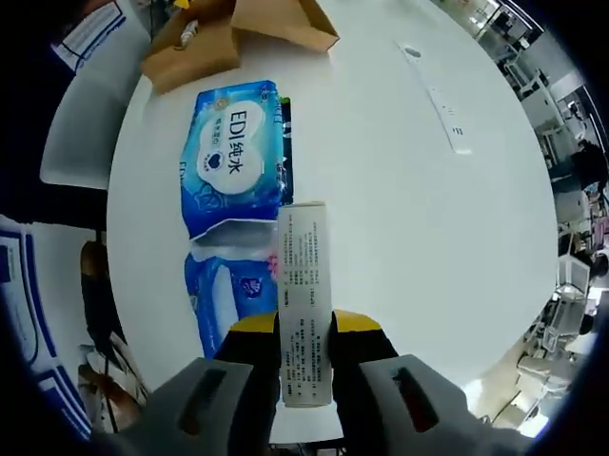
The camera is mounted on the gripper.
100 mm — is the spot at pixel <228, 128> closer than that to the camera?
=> nope
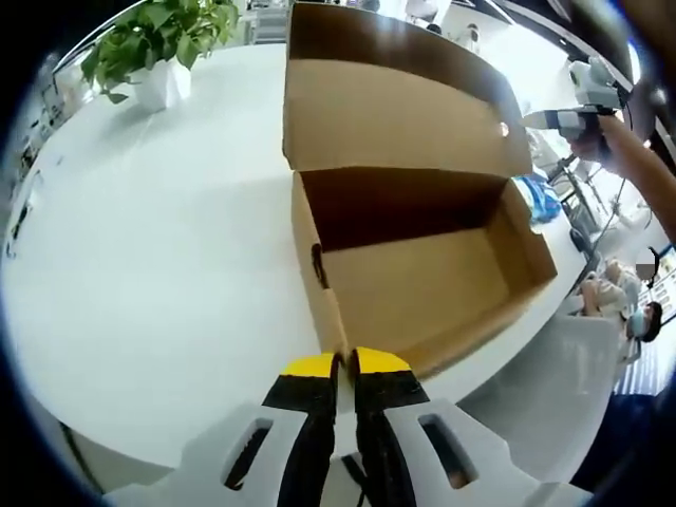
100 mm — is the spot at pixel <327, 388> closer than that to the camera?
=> yep
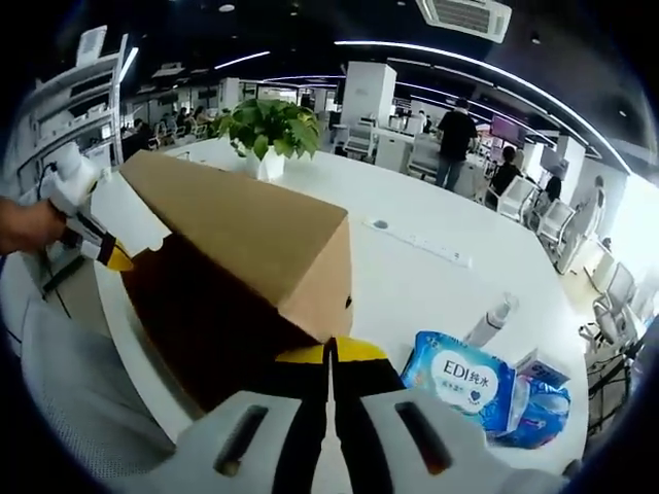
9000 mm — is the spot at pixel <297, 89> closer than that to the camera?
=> yep
